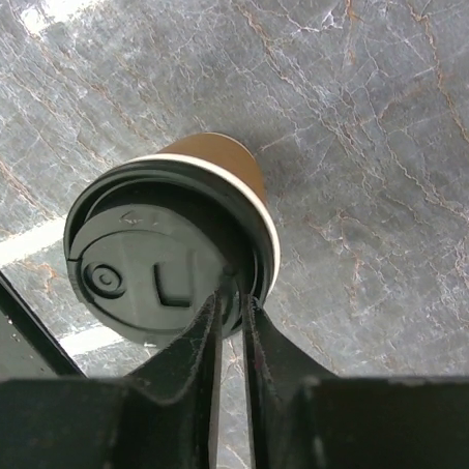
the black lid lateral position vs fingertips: 2.9 centimeters left
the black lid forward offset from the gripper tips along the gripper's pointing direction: 1.7 centimeters
